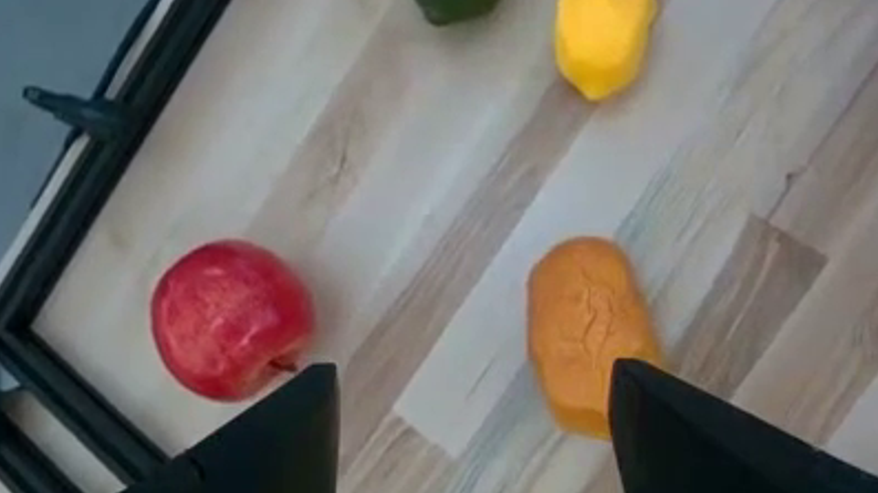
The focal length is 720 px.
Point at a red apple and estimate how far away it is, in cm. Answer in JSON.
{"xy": [231, 317], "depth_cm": 34.4}
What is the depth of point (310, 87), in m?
0.42
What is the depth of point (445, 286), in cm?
38.5
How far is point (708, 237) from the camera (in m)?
0.35
